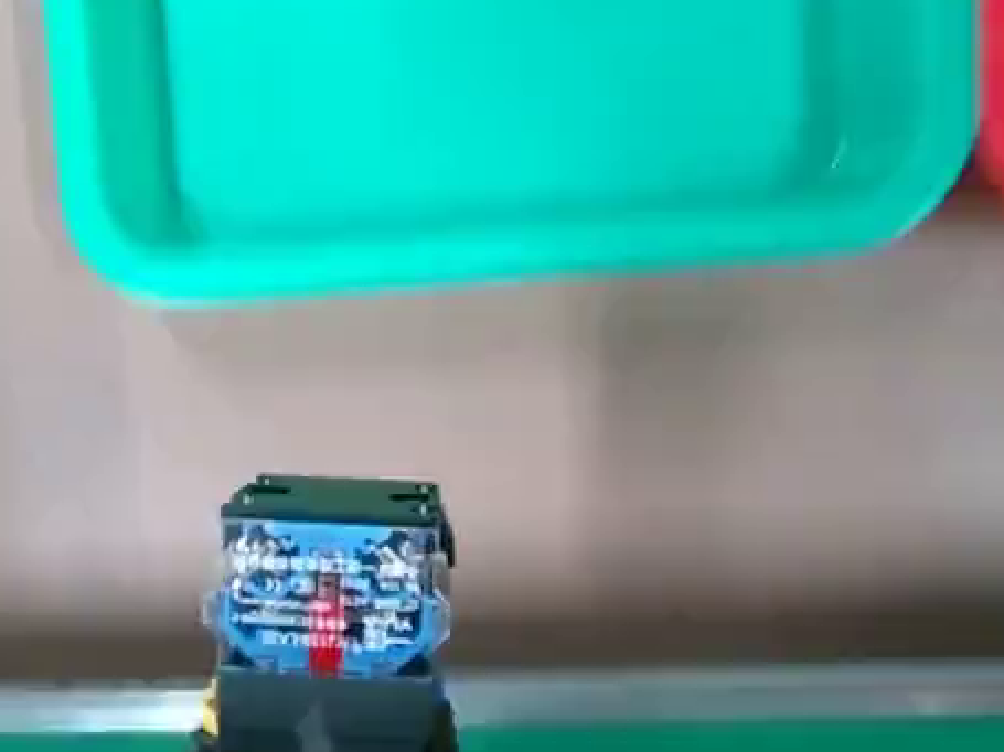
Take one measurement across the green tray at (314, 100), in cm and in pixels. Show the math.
Real size ≈ 26.6 cm
Edge pixels: (54, 103), (974, 103)
Apparent size = 974 − 54 = 920 px
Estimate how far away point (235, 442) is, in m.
0.296
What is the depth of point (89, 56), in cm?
26.3
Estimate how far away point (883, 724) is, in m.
0.208
